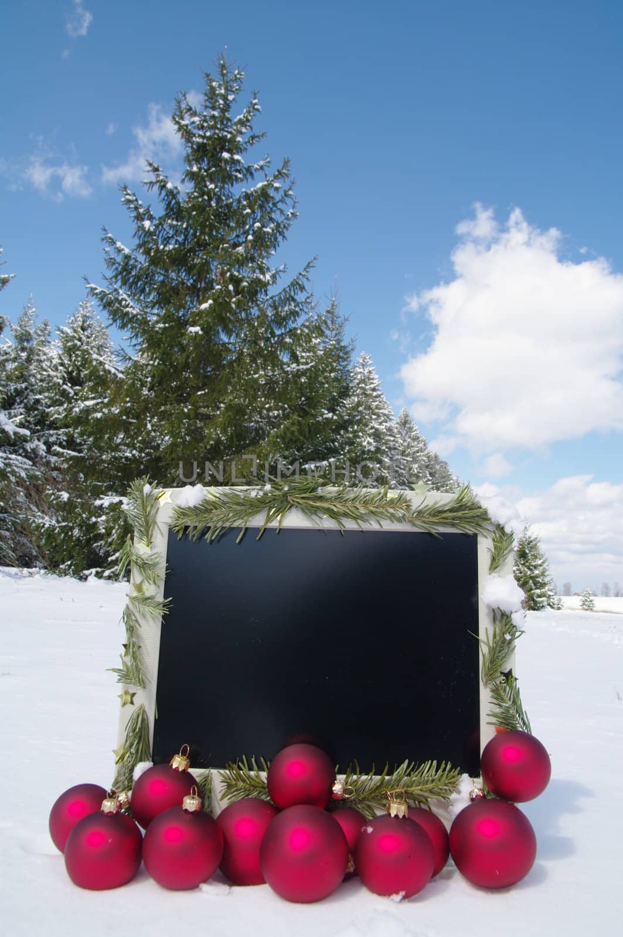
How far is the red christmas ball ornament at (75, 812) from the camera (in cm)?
60.8
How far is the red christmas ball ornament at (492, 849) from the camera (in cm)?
56.2
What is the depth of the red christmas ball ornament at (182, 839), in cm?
54.6
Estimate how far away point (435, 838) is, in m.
0.592
